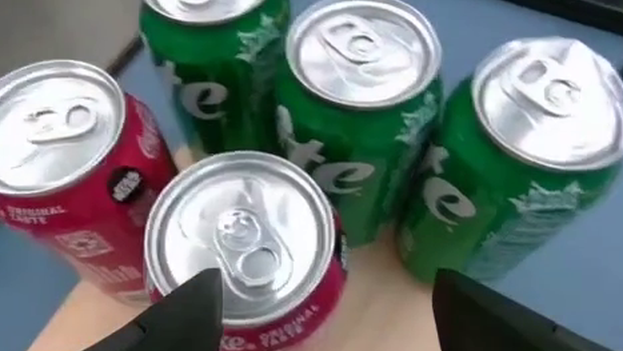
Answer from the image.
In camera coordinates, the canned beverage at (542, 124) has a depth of 135mm.
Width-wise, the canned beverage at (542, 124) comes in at 56mm.
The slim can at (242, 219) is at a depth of 123mm.
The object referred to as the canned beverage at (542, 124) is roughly 123mm long.
